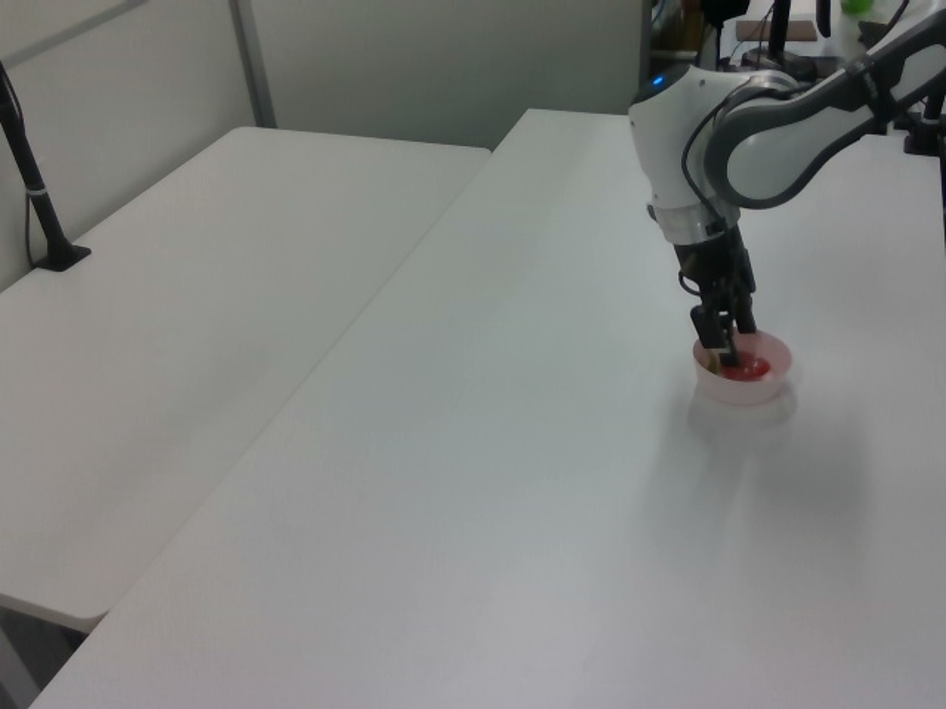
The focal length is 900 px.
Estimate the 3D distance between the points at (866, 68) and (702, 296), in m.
0.317
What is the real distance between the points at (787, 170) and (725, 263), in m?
0.186
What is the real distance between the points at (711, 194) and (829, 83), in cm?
18.5
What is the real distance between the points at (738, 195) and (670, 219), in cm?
13.1
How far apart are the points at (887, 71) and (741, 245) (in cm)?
26.7
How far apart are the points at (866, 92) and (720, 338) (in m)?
0.323
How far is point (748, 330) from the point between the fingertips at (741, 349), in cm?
3.2
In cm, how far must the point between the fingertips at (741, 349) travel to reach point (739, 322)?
3.7
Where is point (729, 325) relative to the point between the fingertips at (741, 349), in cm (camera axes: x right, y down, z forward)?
-3.1, -2.7, -6.0
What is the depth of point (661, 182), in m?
0.973
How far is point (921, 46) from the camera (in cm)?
78.0
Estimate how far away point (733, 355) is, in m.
1.072
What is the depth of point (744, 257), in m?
1.026
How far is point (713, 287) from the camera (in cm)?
102.8
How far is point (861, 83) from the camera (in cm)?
80.0
